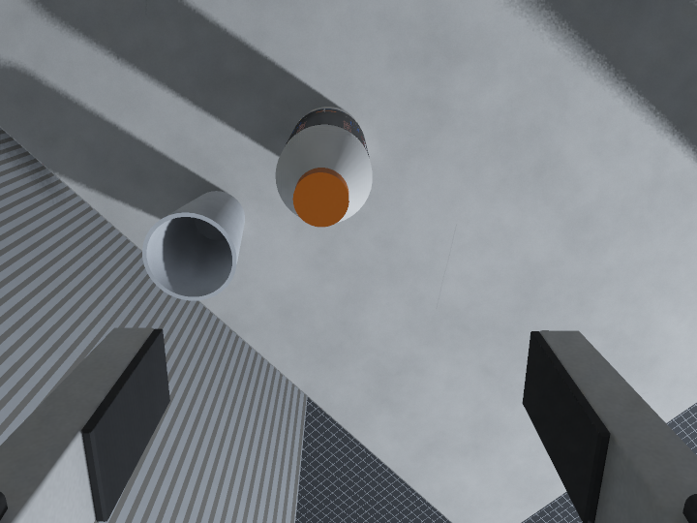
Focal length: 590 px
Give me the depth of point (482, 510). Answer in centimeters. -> 62.1 centimeters.
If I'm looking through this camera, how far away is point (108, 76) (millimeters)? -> Depth: 465 millimeters.
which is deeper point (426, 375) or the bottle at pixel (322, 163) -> Point (426, 375) is farther.
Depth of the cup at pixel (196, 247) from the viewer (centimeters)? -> The camera is 48.5 centimeters from the cup at pixel (196, 247).
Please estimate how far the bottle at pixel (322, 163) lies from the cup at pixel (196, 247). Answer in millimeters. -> They're about 194 millimeters apart.
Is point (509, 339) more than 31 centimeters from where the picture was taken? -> yes
